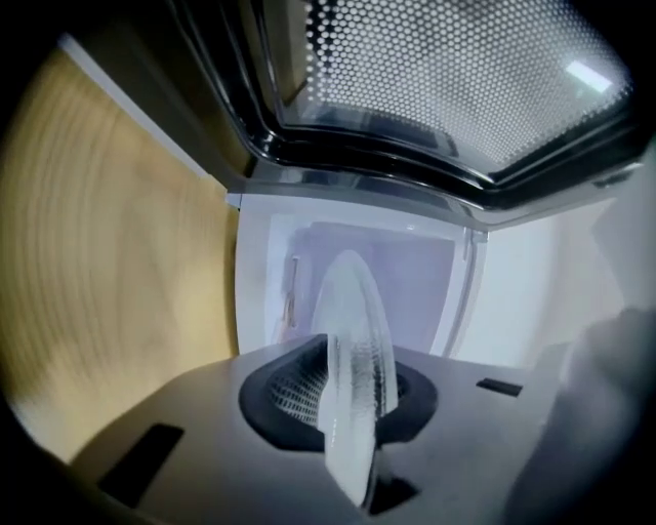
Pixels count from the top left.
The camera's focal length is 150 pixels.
Question: Is pixel [239, 192] further away from the camera than pixel [451, 250]?
Answer: No.

Question: how far is pixel [451, 250] from pixel [200, 176] in real life
In mm, please.
Answer: Roughly 222 millimetres.

Question: the depth at pixel [238, 320] (mm)?
Answer: Roughly 130 millimetres.

Question: What depth does the camera see pixel [392, 210] at (mm)?
Answer: Roughly 114 millimetres.

Question: Please determine how far apart pixel [371, 217] and pixel [238, 320] are. In mm, please.
Answer: Roughly 154 millimetres.

Question: Does the camera see pixel [200, 176] from a shorter distance than pixel [371, 217]?
Answer: Yes.

Question: How much distance separates the camera from pixel [269, 193] (mm)?
Answer: Roughly 106 millimetres.

Question: What is the true 3D distance from pixel [269, 193] to pixel [239, 192] (mm)?
Answer: Roughly 25 millimetres.

